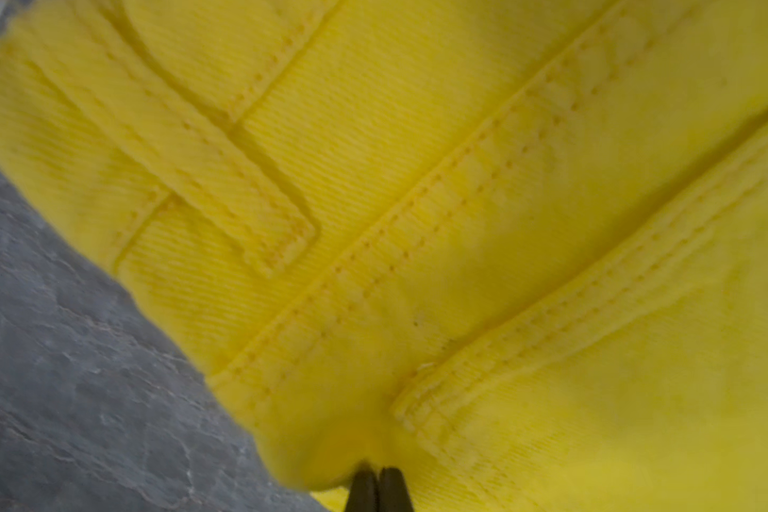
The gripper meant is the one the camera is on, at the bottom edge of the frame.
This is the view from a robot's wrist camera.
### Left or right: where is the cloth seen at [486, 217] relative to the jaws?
right

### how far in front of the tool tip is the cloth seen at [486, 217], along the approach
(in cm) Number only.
2.0

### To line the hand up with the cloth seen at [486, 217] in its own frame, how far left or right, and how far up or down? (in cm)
right: 2.8, then up: 6.4

